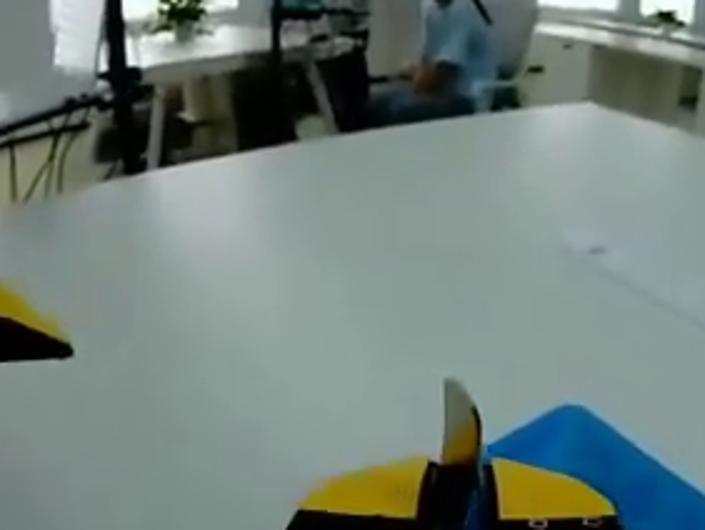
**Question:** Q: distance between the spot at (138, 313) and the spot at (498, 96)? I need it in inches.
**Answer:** About 81.4 inches.

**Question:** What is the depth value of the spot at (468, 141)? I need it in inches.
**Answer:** About 30.5 inches from the camera.

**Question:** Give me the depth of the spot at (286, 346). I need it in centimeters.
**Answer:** 37.0 centimeters or so.

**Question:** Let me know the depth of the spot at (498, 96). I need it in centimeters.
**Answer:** Somewhere near 214.7 centimeters.

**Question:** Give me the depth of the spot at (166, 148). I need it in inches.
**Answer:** It's 86.4 inches away.

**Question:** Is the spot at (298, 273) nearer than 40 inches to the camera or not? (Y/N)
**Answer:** Y.

